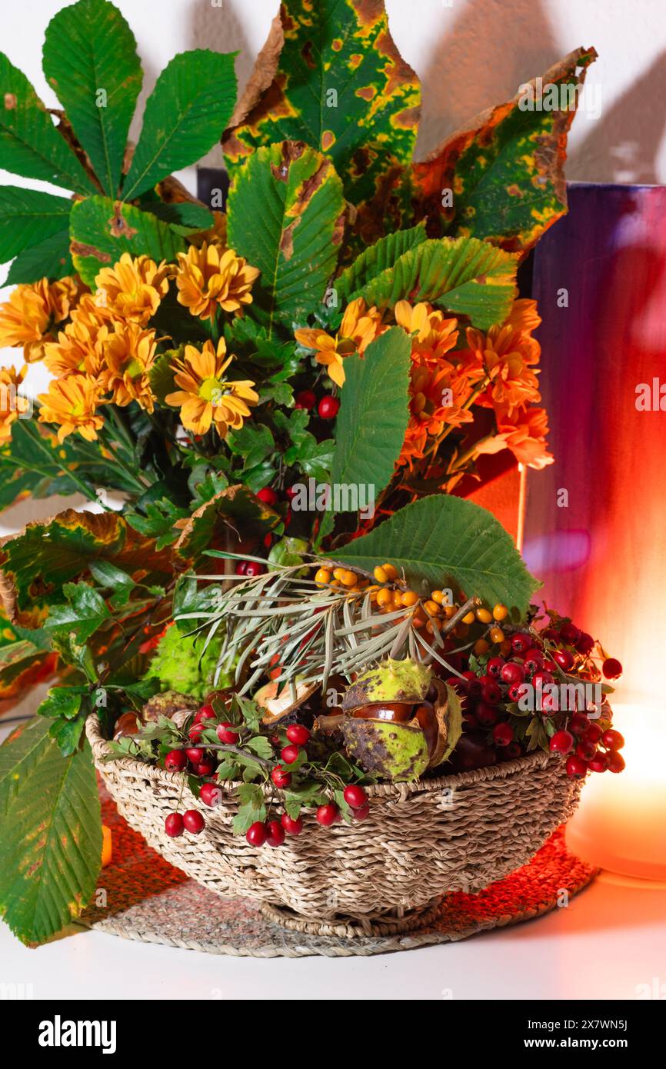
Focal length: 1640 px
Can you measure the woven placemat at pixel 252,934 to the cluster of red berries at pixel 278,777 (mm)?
141 millimetres

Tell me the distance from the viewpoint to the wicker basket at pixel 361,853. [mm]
810 millimetres

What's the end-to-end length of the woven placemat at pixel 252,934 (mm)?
274 millimetres

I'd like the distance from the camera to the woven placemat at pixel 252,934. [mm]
888 millimetres

